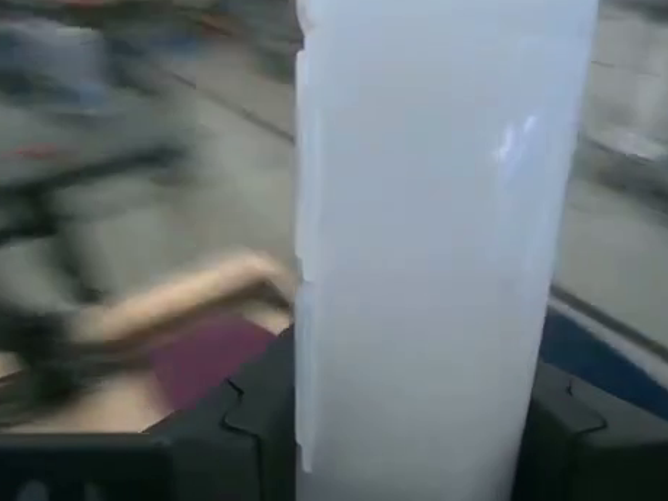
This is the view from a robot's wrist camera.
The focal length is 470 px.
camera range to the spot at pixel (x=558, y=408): 6.3 cm
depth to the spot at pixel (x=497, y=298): 6.2 cm
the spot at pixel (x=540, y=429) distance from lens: 6.5 cm
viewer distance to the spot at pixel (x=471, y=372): 6.4 cm
